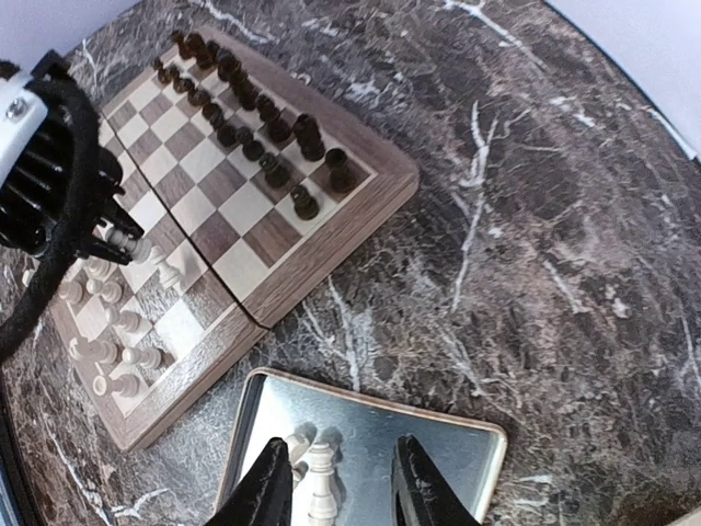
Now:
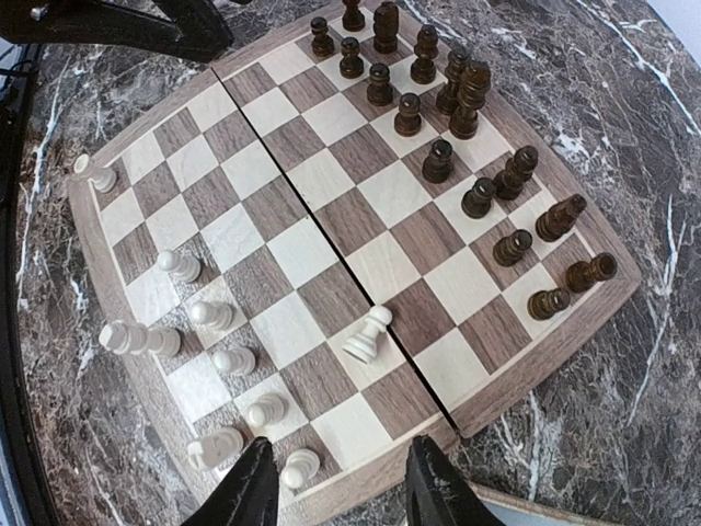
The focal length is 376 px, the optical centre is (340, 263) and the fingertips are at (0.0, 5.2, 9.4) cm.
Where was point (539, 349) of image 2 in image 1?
[309, 242]
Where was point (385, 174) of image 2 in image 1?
[196, 150]
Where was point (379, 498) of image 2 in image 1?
[214, 388]
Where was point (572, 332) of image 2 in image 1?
[340, 224]
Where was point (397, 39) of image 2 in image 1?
[213, 55]
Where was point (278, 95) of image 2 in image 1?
[138, 118]
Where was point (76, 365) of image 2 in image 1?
[32, 338]
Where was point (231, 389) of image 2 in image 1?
[110, 314]
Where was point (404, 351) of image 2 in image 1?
[207, 261]
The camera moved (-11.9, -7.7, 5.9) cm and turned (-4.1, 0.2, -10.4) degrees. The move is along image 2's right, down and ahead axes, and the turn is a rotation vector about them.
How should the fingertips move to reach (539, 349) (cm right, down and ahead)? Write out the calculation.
Match in image 1: (309, 242)
Lens distortion: too large to triangulate
Estimated depth: about 17.3 cm
Right of the camera: about 10.3 cm
Down from the camera: about 4.4 cm
Offset = (right, down, depth) - fingertips = (10.3, 4.4, 17.3) - (0.0, 5.2, 9.4) = (10.3, -0.8, 7.9) cm
Between the fingers? no
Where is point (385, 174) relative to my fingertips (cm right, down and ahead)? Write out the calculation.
Match in image 1: (196, 150)
Lens distortion: too large to triangulate
Estimated depth: about 20.3 cm
Right of the camera = (x - centre x) * depth / focal length = (385 - 340) * 20.3 / 376 = 2.4 cm
Down from the camera = (y - centre y) * depth / focal length = (174 - 263) * 20.3 / 376 = -4.8 cm
Offset = (right, down, depth) - fingertips = (2.4, -4.8, 20.3) - (0.0, 5.2, 9.4) = (2.4, -10.0, 10.9) cm
Between the fingers? no
